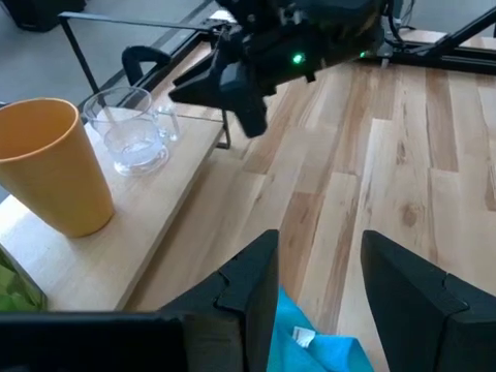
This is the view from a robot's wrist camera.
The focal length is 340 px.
Can you confirm the orange-tan cup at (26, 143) lies to the right of the end effector? -> Nope.
Along the approach direction, how far must the gripper still advance to reach the orange-tan cup (mm)? -> Something like 203 millimeters.
